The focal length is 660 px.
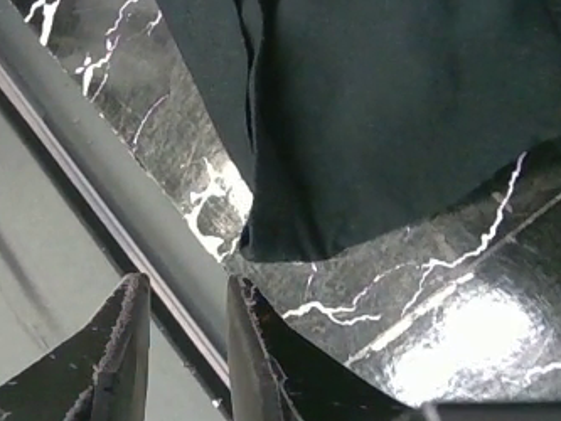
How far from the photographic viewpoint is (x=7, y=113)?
306 mm

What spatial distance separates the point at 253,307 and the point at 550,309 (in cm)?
11.9

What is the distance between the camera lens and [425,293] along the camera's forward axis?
0.223 metres

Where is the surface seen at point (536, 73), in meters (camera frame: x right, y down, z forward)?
(0.063, -0.034, 0.174)

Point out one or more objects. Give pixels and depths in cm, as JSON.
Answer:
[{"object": "hem", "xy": [390, 192], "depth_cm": 21.8}]

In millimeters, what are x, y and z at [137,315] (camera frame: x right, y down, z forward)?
(-27, 20, 123)

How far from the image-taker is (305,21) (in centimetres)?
21.6

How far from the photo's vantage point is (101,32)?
10.69 inches

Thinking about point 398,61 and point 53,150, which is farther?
point 53,150

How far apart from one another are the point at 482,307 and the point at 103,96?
0.170 meters

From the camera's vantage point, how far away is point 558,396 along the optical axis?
0.209m

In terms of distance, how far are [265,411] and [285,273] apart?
0.161m

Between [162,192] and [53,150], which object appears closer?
[162,192]

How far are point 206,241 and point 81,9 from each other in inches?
4.53

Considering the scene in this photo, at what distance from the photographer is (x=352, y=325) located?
9.32 inches

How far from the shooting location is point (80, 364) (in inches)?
3.61

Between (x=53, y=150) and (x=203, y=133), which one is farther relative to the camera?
(x=53, y=150)

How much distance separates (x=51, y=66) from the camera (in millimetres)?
291
